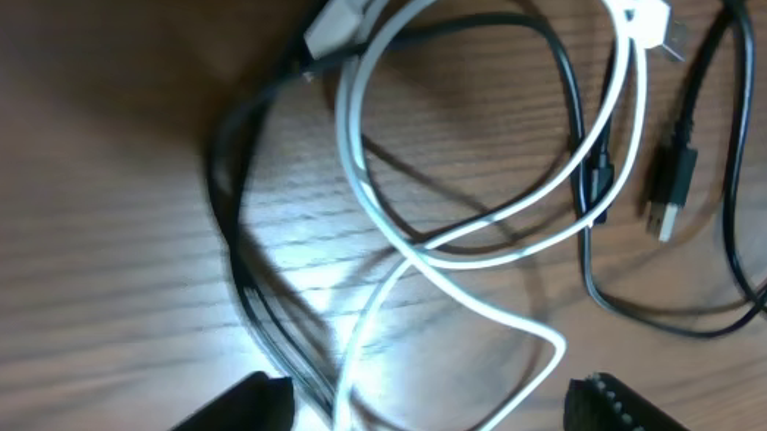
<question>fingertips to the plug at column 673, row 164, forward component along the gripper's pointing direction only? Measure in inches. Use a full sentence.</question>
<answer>The approach depth from the fingertips to the plug at column 673, row 164 is about 3.7 inches.</answer>
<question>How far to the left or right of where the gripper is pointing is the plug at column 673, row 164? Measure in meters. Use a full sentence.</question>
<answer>The left/right gap between the gripper fingers and the plug at column 673, row 164 measures 0.088 meters to the right.</answer>
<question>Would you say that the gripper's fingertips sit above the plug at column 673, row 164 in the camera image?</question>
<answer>No.</answer>
